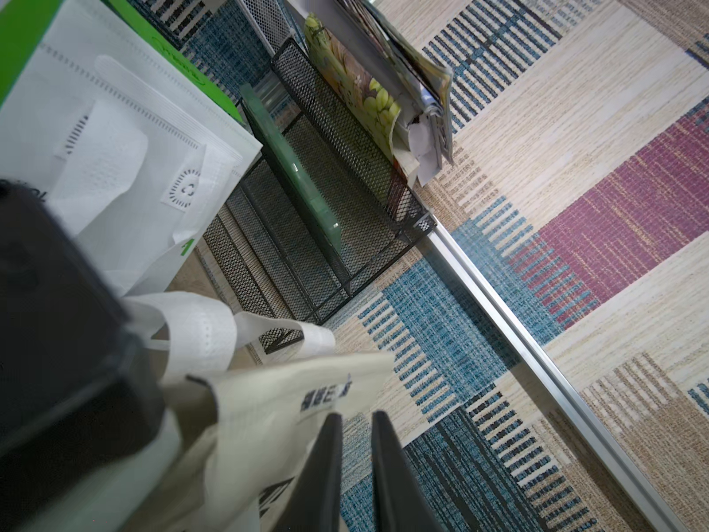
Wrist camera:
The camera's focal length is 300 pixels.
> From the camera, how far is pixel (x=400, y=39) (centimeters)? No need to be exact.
approximately 28 cm
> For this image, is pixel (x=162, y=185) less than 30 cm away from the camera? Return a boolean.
true
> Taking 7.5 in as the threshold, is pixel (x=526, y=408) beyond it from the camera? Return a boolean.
true
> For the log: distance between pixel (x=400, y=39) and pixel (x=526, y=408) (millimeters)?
approximately 496 mm
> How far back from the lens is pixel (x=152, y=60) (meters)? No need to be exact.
approximately 0.15 m
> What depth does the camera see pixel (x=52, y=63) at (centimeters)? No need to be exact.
approximately 12 cm
